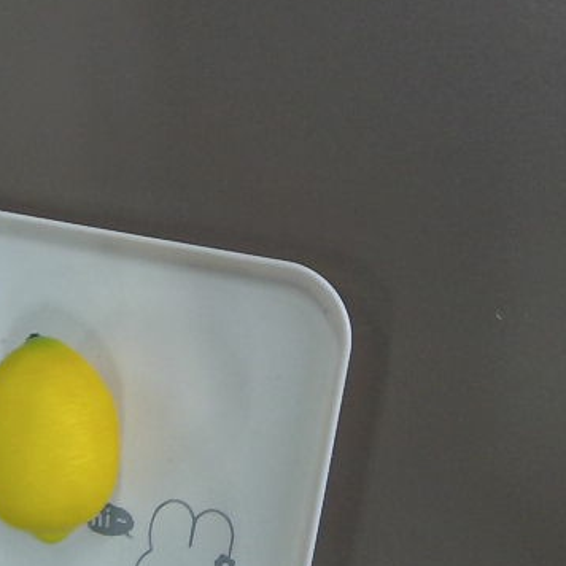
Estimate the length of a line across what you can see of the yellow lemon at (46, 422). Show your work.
Actual span ≈ 9.4 cm
Edges: (46, 337), (46, 541)
Span in the image = 541 − 337 = 204 px
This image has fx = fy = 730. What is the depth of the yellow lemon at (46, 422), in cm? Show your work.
Distance from the camera = focal length × actual span / span in the image = 730 × 9.4 / 204 = 33.6 cm
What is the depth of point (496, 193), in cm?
31.7
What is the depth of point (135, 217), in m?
0.367
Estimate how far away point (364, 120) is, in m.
0.334
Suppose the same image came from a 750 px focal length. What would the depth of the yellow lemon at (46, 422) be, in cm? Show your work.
Distance from the camera = focal length × actual span / span in the image = 750 × 9.4 / 204 = 34.6 cm
